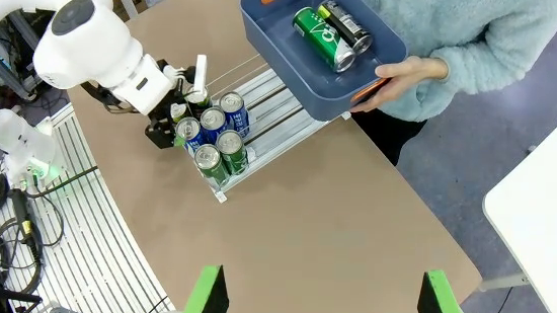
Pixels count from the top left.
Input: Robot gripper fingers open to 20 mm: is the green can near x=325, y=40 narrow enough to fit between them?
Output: no
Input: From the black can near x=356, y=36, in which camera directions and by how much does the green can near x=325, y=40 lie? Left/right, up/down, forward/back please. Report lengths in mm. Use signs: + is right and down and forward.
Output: -57, +4, +9
